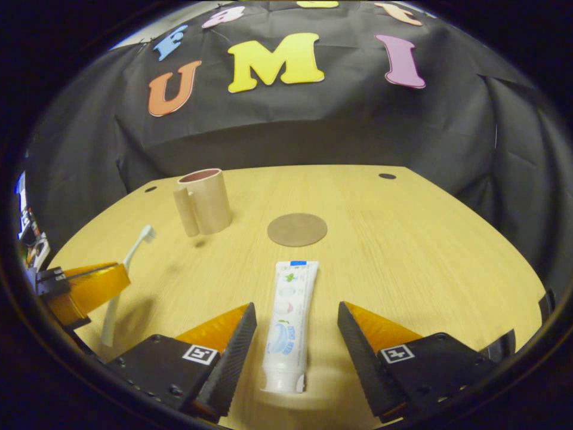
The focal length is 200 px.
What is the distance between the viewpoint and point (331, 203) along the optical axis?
14.36 inches

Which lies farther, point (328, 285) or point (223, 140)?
point (223, 140)

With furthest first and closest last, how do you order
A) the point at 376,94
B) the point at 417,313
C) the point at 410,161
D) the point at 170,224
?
the point at 410,161
the point at 376,94
the point at 170,224
the point at 417,313

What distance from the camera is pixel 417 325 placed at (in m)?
0.116

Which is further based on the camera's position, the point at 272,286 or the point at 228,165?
the point at 228,165

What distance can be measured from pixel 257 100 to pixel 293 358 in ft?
2.508

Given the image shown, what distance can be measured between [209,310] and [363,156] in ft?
2.164

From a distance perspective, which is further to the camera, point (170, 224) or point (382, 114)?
point (382, 114)

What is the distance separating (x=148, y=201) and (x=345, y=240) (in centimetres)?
61.7

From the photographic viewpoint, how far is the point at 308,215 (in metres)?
0.328

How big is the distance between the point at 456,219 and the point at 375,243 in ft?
0.705

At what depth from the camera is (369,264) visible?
0.674 feet

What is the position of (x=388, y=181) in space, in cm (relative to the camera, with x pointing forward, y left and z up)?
(46.2, -27.8, 10.5)

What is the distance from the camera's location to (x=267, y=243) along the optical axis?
0.266 meters

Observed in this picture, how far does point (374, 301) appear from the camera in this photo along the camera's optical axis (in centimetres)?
15.7

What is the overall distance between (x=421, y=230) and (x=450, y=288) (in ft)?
0.431

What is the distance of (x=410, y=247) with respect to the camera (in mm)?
220

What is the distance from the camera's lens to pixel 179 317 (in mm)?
152

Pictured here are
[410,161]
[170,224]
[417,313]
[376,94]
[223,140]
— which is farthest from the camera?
[223,140]

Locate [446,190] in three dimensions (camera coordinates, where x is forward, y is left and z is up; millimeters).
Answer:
(537, -610, 113)

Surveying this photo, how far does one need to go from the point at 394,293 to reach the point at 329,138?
58.5cm

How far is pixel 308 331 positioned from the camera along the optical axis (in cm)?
13.8

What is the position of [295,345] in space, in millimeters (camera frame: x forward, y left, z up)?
(113, -5, -113)
